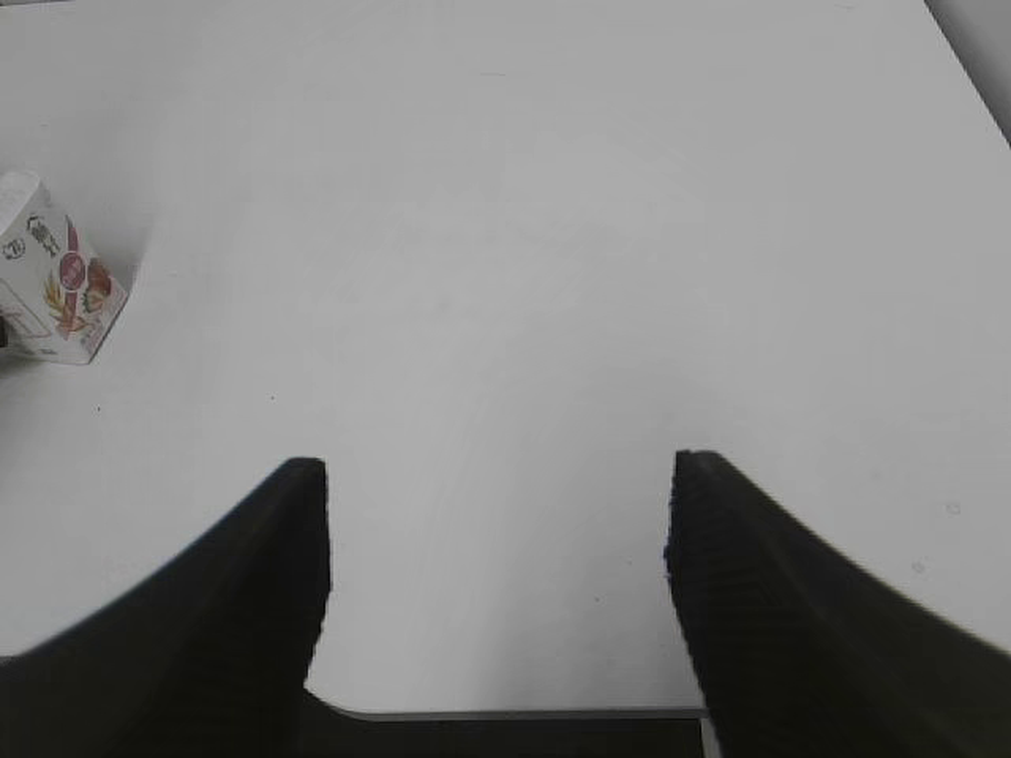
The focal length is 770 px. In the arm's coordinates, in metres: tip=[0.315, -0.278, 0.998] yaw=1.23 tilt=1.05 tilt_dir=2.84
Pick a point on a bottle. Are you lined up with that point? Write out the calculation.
Bottle: at (56, 291)
Spot straight below the gripper: (533, 750)
Error right in the picture ~ -0.228 m
Error up in the picture ~ 0.204 m
Picture right, in the arm's axes = (cos(yaw), sin(yaw)) = (cos(1.23), sin(1.23)) = (0.334, 0.942)
Picture up, in the arm's axes = (-sin(yaw), cos(yaw)) = (-0.942, 0.334)
Move = error right * picture right + error up * picture up = -0.228 * (0.334, 0.942) + 0.204 * (-0.942, 0.334) = (-0.268, -0.147) m
New position = tip + move = (0.315, -0.278) + (-0.268, -0.147) = (0.047, -0.425) m
Length of the move = sqrt((-0.268)**2 + (-0.147)**2) = 0.306 m
Lined up (within 0.02 m)? 0.306 >= 0.02, so no
